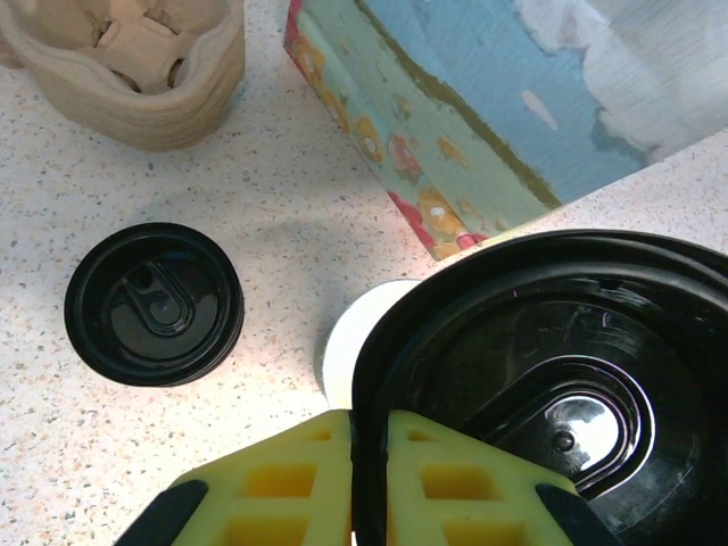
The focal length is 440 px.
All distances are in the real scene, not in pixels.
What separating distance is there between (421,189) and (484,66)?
12.1 cm

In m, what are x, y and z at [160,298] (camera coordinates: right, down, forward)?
(-0.116, 0.015, 0.253)

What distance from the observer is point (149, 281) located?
9.94 inches

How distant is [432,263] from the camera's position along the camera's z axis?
34.9cm

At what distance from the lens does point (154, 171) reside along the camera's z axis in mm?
304

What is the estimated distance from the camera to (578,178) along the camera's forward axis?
192mm

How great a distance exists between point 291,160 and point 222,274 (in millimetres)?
121

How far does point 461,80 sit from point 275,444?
18.5 cm

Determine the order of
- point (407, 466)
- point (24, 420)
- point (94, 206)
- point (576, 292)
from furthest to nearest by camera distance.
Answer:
point (94, 206) → point (24, 420) → point (576, 292) → point (407, 466)

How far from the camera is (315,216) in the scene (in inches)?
12.98

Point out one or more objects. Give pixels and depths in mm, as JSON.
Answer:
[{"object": "black lid", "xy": [512, 364], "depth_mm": 101}, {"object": "cup", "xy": [347, 347], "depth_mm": 210}, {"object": "printed box", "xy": [455, 126], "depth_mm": 230}]

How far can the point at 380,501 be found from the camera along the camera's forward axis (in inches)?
3.28

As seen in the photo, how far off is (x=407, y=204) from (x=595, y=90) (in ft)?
0.60

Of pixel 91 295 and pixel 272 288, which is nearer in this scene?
pixel 91 295

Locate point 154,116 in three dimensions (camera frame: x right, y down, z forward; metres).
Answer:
(-0.109, -0.081, 0.227)

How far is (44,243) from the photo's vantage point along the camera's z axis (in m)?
0.28

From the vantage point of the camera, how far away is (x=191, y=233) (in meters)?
0.25

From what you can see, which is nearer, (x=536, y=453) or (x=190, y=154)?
(x=536, y=453)
